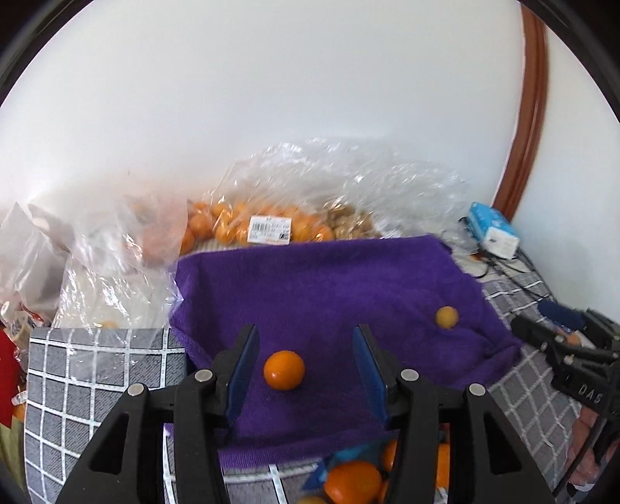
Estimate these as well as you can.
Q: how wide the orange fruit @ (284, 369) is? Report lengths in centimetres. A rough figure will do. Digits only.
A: 3
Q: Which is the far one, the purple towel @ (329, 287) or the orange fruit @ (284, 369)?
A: purple towel
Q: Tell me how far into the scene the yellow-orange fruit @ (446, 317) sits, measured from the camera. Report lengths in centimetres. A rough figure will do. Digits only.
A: 23
